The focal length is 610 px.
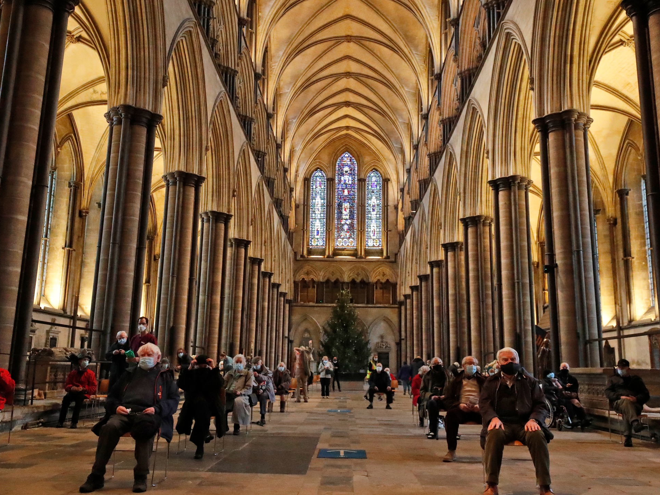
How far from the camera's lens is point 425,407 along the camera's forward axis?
938 cm

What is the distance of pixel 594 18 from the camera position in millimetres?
12500

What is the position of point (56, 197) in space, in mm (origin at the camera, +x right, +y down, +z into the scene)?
(-10928, -2003, 24506)

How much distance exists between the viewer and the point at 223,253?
19.8m

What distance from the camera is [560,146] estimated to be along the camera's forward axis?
11.8 metres

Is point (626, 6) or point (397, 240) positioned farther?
point (397, 240)

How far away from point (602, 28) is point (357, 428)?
976 cm

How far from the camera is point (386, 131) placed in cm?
3848

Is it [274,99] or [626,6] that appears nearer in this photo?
[626,6]

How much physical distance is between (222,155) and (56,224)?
9.18 m

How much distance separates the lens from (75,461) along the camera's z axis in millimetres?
5384

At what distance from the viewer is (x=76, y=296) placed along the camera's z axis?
79.2 ft

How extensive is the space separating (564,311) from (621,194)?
14346 mm

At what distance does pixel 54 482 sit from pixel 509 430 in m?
3.32

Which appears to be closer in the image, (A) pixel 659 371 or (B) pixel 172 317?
(A) pixel 659 371

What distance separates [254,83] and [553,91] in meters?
15.5

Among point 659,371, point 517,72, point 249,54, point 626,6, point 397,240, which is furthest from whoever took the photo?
point 397,240

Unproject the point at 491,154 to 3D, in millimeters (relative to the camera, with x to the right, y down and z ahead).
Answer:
(4320, -2485, 16230)

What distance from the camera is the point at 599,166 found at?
23.7m

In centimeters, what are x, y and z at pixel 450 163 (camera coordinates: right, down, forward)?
(444, -309, 2226)

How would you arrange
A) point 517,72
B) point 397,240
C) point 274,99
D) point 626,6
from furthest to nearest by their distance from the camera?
point 397,240 > point 274,99 > point 517,72 > point 626,6

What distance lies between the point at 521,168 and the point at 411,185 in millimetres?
18209

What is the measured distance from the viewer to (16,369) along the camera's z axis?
26.1ft
